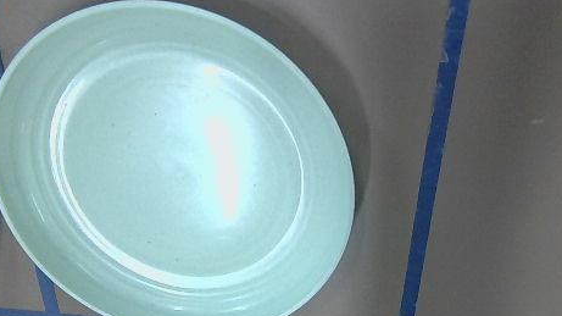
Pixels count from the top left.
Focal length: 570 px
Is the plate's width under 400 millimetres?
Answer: yes
